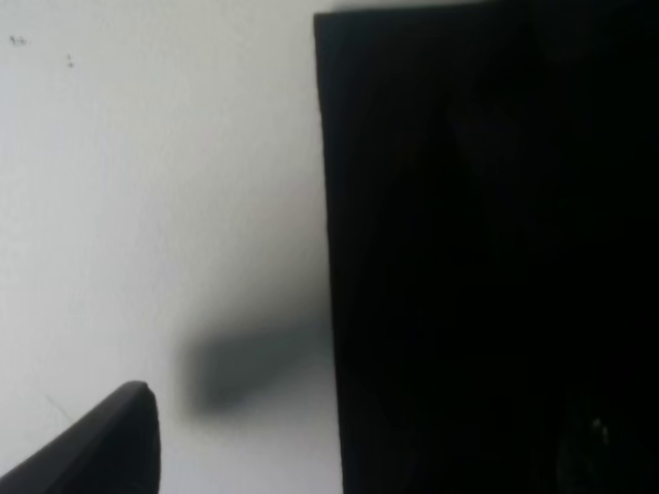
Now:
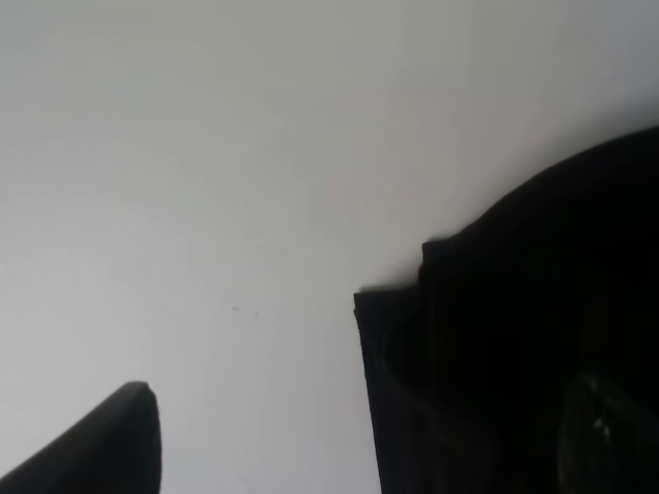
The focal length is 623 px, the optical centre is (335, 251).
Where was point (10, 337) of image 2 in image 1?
out of view
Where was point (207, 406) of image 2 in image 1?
[10, 251]
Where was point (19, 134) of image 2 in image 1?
out of view
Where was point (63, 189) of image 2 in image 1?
out of view
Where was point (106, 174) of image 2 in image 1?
out of view
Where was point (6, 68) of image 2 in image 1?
out of view
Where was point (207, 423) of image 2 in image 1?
[13, 286]
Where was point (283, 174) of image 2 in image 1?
out of view
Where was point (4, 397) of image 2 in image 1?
out of view
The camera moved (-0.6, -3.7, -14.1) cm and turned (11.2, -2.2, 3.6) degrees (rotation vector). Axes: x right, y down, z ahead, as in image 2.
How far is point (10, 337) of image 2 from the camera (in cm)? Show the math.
In image 1: out of view, so can't triangulate
Depth ≈ 27.1 cm
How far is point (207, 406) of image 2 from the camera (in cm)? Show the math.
In image 1: (10, 251)
Lens distortion: small
With the camera's turn undone = (10, 251) rotated by (-11.2, 2.2, -3.6) degrees = (38, 393)
Parallax in x = 38 − 207 = -169 px
Pixels from centre = 38 − 335 = -297 px
Depth = (focal length × move right − pixels from centre × move ahead) ÷ parallax = (623 × (-0.6) − (-297) × (-14.1)) ÷ (-169) = (-373.8 − 4187.7) ÷ (-169) = -4561.5 ÷ (-169) = 27.0 cm
